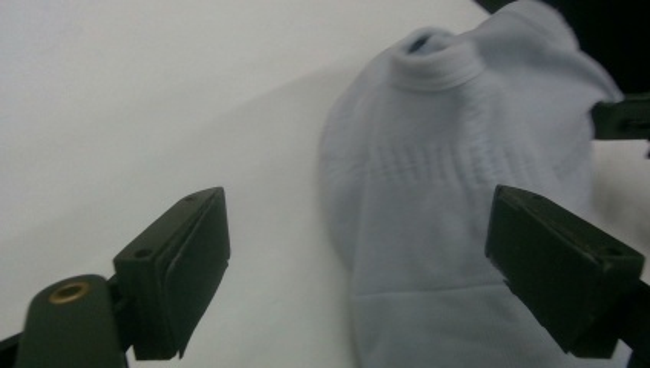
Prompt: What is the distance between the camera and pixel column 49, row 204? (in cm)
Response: around 17.1 centimeters

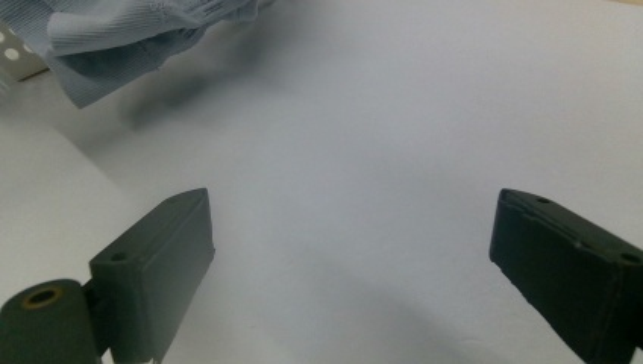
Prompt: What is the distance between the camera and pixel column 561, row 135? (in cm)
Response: around 19.0 centimeters

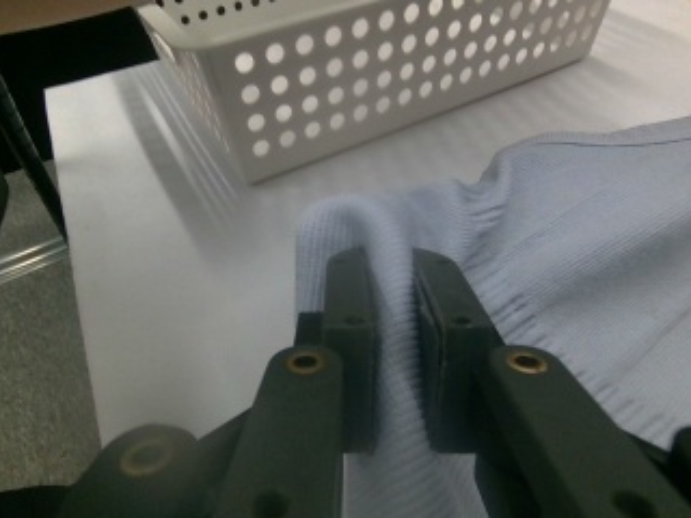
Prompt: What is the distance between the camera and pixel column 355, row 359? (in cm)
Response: around 7.6 centimeters

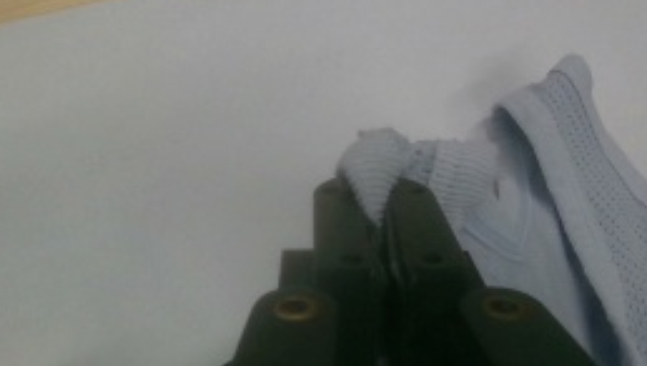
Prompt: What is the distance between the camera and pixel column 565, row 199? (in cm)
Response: around 22.7 centimeters

